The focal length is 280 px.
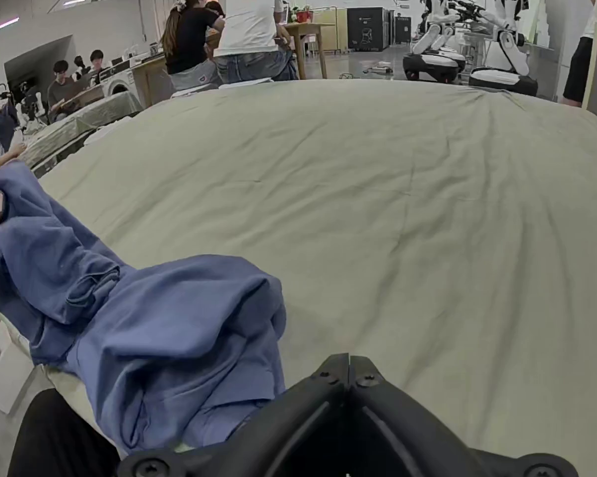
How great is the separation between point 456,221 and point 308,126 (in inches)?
15.00

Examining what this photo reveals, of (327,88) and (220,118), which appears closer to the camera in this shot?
(220,118)

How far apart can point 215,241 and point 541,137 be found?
24.92 inches

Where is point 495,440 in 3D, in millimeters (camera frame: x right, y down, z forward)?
(111, 126, 112)

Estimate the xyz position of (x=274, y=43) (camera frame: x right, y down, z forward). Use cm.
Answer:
(-18.3, -107.1, 133.5)

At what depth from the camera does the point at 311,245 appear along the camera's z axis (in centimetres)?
27.4

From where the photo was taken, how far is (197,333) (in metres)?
0.158

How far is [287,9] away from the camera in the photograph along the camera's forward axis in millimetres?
1598

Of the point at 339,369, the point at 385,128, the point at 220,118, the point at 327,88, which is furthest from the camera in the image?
the point at 327,88

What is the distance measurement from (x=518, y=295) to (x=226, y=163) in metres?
0.446

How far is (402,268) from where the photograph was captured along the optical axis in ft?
0.760

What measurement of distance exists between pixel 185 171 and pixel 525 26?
3.471m

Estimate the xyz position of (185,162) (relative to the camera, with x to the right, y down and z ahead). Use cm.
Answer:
(-21.4, -13.7, 49.6)

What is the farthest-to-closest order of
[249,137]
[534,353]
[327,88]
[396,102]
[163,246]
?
[327,88] → [396,102] → [249,137] → [163,246] → [534,353]

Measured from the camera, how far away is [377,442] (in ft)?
0.201

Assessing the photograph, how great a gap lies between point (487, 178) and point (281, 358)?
34.1cm

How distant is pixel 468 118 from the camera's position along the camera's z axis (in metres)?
0.506

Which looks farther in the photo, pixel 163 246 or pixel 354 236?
pixel 163 246

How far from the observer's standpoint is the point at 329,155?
0.421 metres

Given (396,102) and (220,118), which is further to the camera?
(220,118)

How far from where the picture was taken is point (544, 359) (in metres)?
0.137

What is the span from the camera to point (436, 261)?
0.231 meters

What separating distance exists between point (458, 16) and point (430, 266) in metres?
3.611
